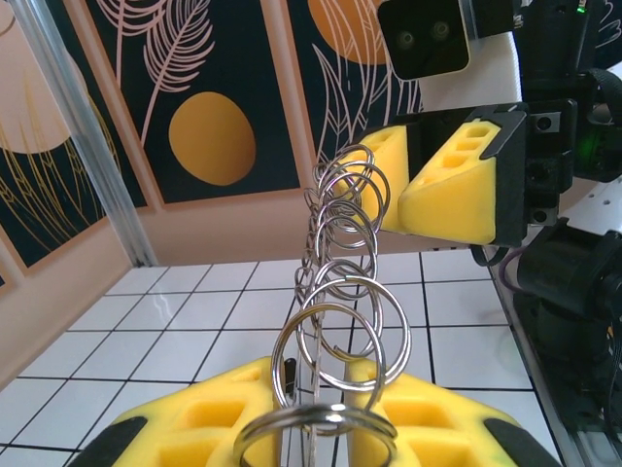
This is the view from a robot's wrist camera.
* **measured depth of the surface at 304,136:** 27.6 in
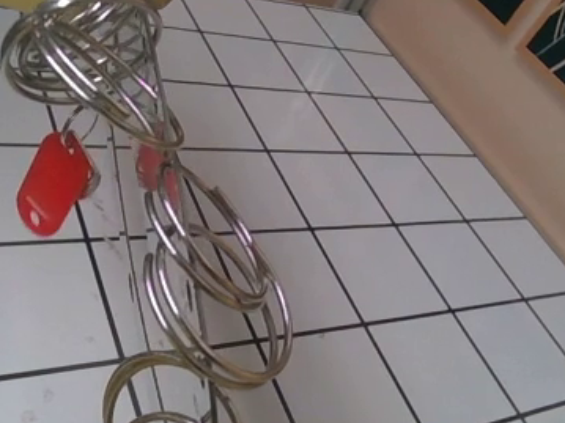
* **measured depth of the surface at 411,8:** 36.0 in
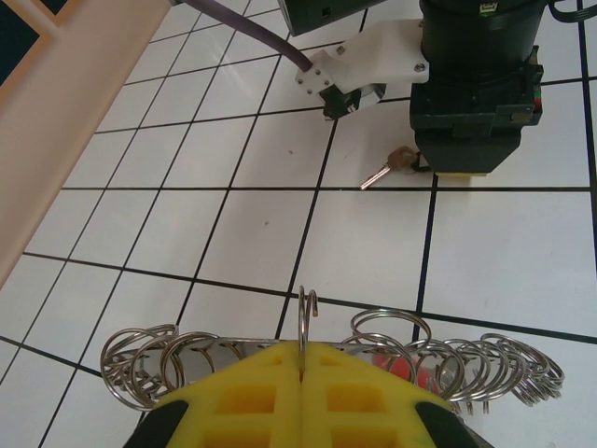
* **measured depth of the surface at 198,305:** 12.8 in
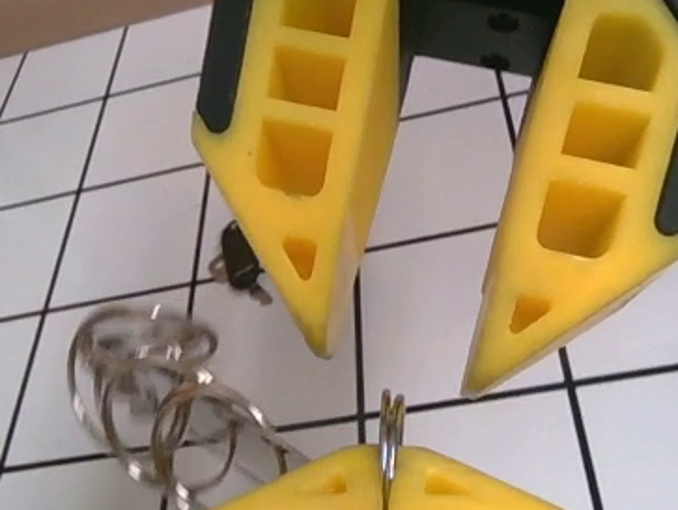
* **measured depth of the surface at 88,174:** 21.0 in
